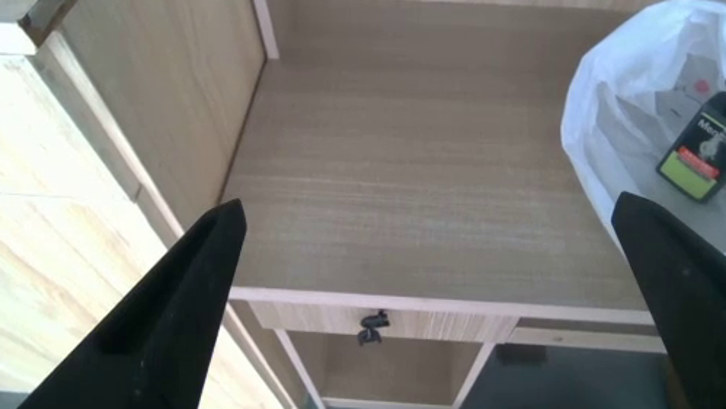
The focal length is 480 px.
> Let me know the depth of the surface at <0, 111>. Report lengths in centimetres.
29.6
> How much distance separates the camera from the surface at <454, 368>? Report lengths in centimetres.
89.2
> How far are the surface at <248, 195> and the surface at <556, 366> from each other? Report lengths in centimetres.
91.0
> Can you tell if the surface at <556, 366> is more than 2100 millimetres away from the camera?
no
